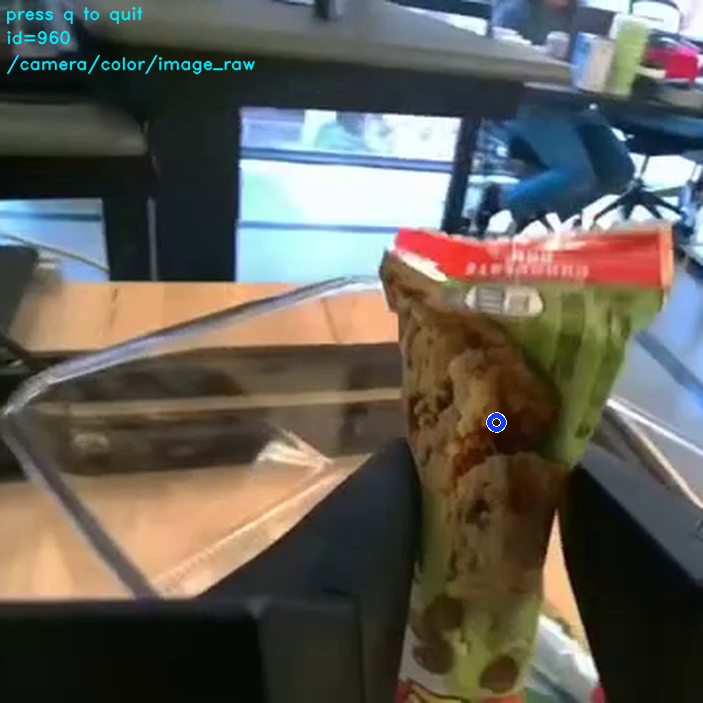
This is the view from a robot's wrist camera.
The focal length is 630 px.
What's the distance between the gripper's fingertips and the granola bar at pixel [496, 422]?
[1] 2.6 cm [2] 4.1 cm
1
